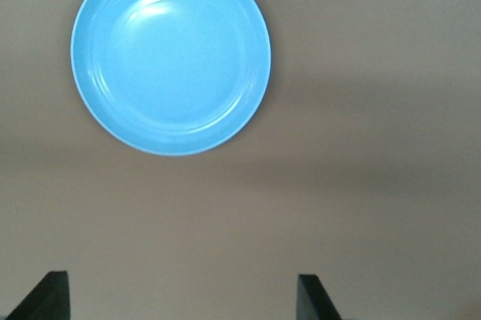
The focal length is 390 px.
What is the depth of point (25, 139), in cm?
44.0
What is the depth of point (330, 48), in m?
0.40
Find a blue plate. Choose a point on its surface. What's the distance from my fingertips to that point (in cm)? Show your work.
Where the fingertips would meet: at (186, 283), depth ≈ 16.4 cm
Blue plate: at (171, 42), depth ≈ 39.9 cm
Forward = object depth − fingertip depth = 39.9 − 16.4 = 23.5 cm
Right of the fingertips ≈ -3.2 cm
Down from the fingertips ≈ -16.2 cm
Straight-line distance = √(forward² + right² + down²) = √(23.5² + (-3.2)² + (-16.2)²) = 28.7 cm
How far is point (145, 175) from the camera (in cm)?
45.2
